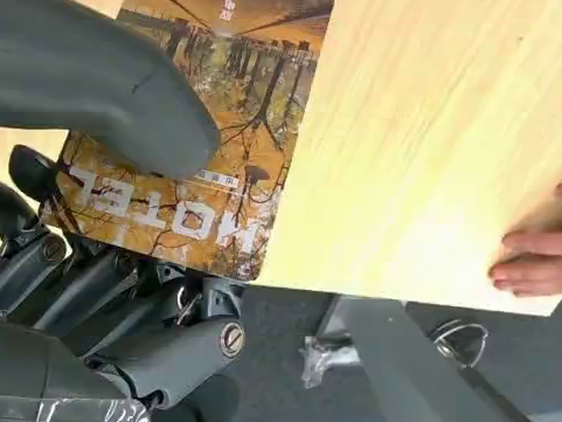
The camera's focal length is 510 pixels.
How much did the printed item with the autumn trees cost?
Can't tell from the photo.
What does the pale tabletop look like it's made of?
It looks like wood or a wood-grain laminate.
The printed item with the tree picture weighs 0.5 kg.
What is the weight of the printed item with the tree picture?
It weighs 0.5 kg.
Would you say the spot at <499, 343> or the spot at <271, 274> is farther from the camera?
the spot at <499, 343>
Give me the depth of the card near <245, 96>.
around 5.0 in
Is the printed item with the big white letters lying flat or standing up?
It is lying flat on the table.
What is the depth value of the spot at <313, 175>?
around 12.5 in
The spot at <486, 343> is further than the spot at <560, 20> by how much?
around 68.5 in
